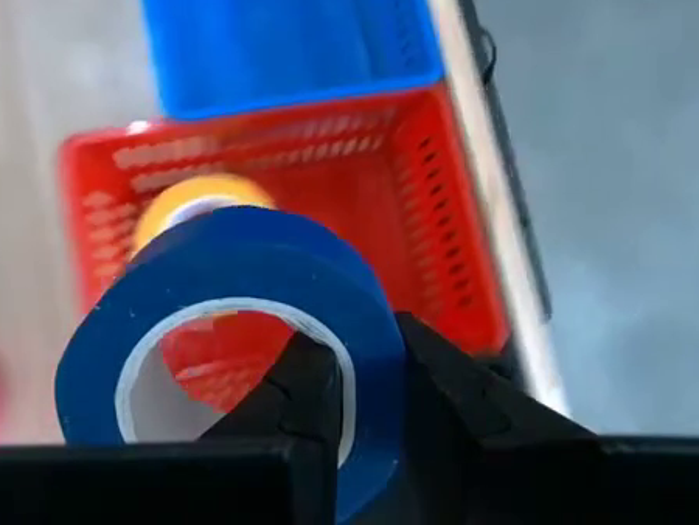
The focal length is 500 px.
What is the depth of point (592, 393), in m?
1.147
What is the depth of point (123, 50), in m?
0.250
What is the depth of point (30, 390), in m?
0.223
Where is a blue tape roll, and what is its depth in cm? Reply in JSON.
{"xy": [230, 331], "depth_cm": 23.1}
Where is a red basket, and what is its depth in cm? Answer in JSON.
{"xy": [427, 199], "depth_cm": 22.3}
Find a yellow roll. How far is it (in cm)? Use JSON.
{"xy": [188, 204], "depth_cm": 21.4}
